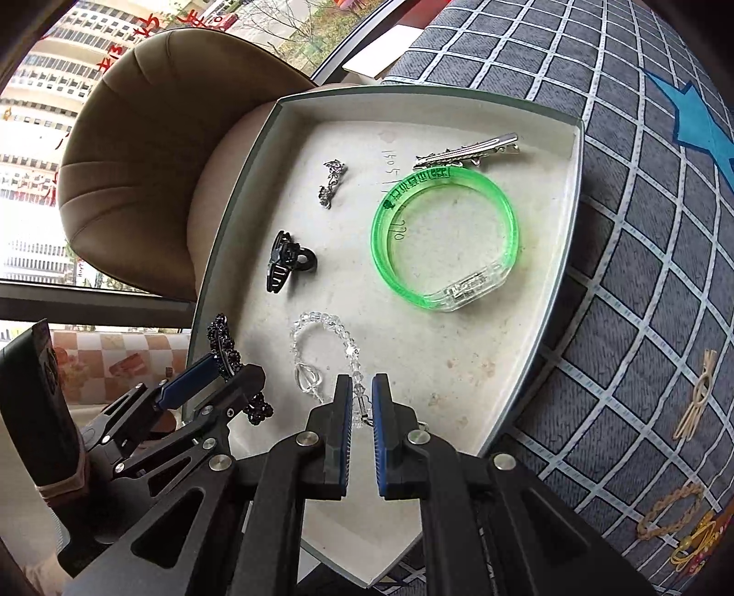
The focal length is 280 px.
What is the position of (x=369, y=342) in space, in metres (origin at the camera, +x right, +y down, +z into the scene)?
(0.005, 0.016, 0.159)

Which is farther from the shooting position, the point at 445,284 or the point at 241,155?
the point at 241,155

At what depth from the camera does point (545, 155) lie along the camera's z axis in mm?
114

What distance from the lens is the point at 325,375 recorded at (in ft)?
0.566

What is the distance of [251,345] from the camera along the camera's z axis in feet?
0.683

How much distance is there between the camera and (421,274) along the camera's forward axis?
0.147m

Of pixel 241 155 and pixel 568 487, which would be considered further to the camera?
pixel 241 155

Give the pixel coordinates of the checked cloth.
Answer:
(642, 274)

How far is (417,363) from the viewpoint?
146 mm

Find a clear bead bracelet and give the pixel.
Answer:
(320, 348)

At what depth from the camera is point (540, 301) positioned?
11.9cm

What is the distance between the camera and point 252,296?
8.25 inches

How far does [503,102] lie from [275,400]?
0.238 metres

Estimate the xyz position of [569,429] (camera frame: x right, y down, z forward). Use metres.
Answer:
(0.109, 0.061, 0.108)

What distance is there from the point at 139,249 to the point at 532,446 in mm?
640

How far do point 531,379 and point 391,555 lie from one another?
0.154 metres

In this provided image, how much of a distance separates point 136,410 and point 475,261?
22.2 centimetres

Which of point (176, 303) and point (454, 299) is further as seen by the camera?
point (176, 303)

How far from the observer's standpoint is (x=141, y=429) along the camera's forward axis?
132mm
